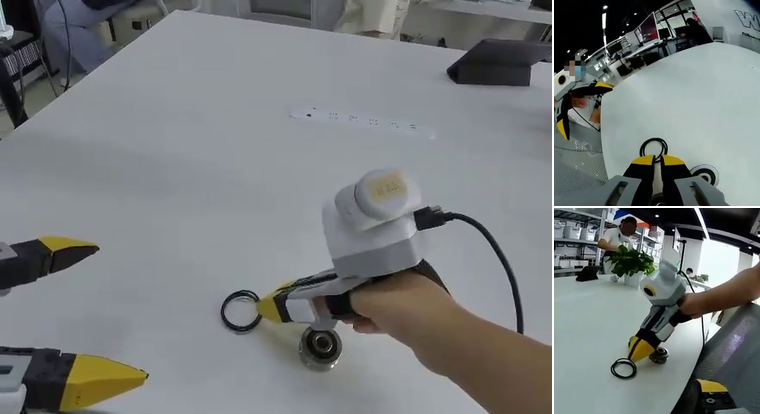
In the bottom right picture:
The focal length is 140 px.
From where this photo was taken, how far away is point <745, 323>? -> 0.307 m
point <628, 398> further from lens than the wheel at <659, 354>
True or false? -> false
In three-dimensional space, how far apart are the wheel at <659, 354> and the potted plant at <629, 262>? -> 0.790 m
How far off is the potted plant at <629, 262> from whoever took this picture? -> 0.920 m
I want to know how far point <571, 242> is from the camera. -> 2.048 m
Point <739, 349> is how far from the camera? -> 0.263 m
What's the 3D distance point <715, 266> to point <745, 323>? -> 5.460 m
What is the distance between point <739, 349> and point <571, 242>, measured point to point? -> 2.872 m
